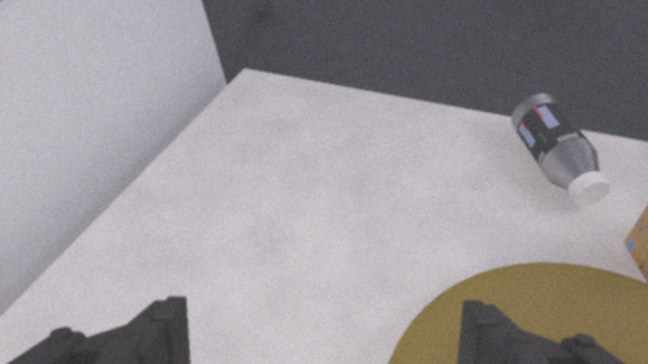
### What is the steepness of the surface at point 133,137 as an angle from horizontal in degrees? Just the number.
90

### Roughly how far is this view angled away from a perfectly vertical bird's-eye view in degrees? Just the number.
46

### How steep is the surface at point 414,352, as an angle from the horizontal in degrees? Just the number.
27

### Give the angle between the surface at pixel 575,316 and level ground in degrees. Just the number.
22

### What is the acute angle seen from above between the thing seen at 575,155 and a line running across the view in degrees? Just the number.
82

